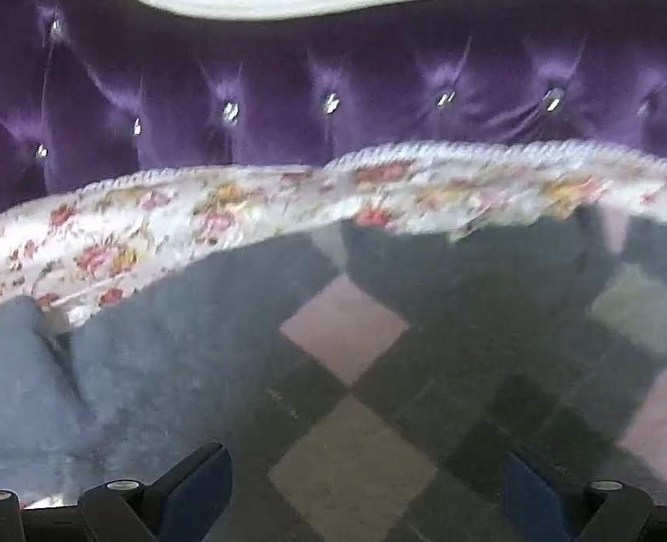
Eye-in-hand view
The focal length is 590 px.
in the picture how much farther away the surface at (290,189) is than the surface at (510,215)
Answer in inches. Format: JSON
=> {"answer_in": 2.4}
Give me the depth of the surface at (302,426). Answer in inches. Format: JSON
=> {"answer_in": 9.7}
Tell me the distance from the camera to the surface at (121,412). Answer in inches. Format: JSON
=> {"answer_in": 10.2}
Please compare the surface at (142,60) and the surface at (595,474) and say which is nearer to the camera. Format: JSON
=> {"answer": "surface at (595,474)"}
Distance of the surface at (502,361) from the lens? Answer in inches. Format: JSON
=> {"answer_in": 10.5}
What's the 3D distance the surface at (595,474) to the surface at (290,189)? Answer in inches. Format: JSON
=> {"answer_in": 12.1}
